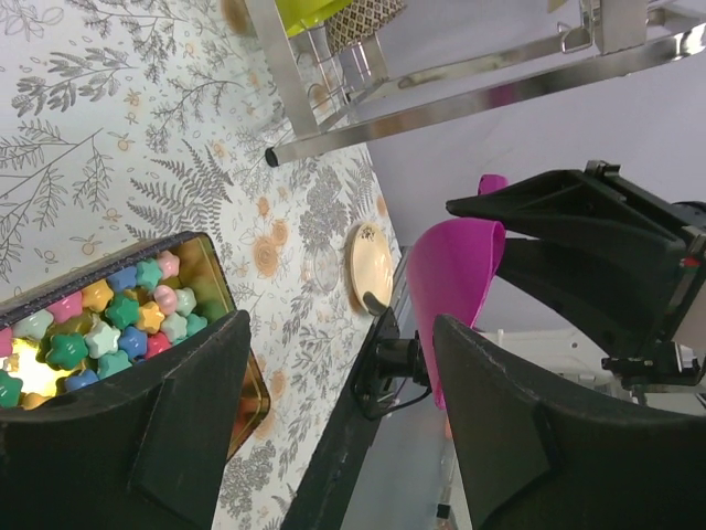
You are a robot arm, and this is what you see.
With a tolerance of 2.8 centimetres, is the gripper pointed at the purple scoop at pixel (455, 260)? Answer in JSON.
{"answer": false}
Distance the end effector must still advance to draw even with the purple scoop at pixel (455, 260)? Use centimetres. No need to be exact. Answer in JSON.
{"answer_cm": 5}
